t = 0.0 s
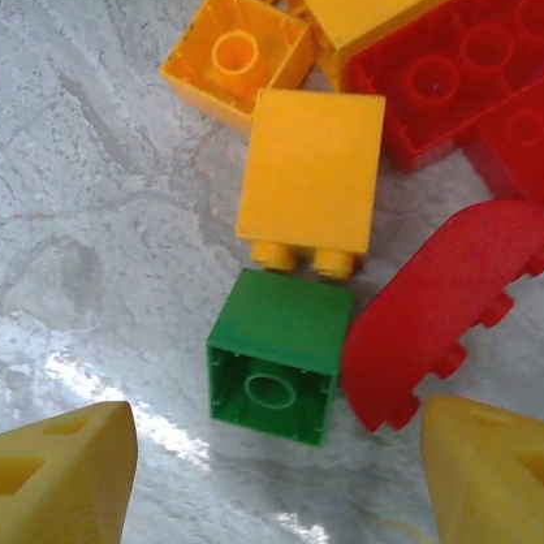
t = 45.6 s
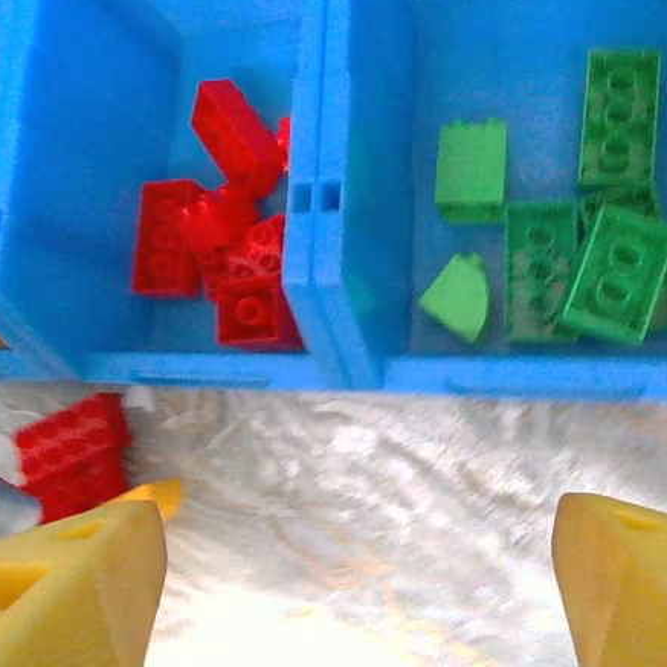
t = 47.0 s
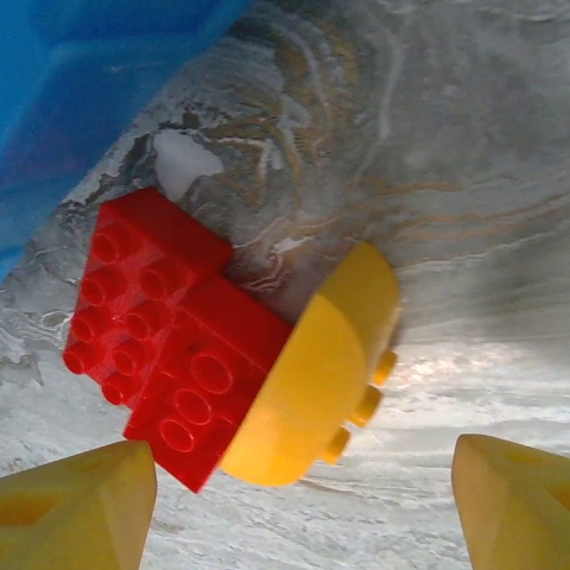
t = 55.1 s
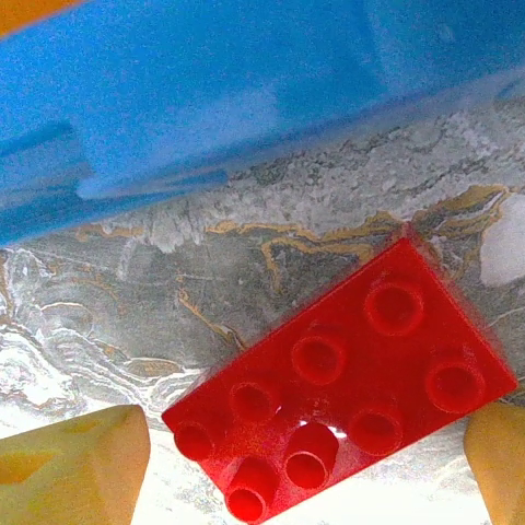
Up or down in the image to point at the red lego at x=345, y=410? Move the hand up.
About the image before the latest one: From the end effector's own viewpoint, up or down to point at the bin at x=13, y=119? Shift up.
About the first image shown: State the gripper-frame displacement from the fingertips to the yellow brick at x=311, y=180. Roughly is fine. Should be 1 cm to the right, 3 cm up and 5 cm forward.
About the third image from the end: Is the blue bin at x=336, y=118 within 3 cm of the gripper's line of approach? no
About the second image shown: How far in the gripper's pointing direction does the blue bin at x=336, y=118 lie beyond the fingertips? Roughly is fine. About 15 cm.
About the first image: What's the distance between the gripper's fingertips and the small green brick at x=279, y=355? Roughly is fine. I'd put it at 2 cm.
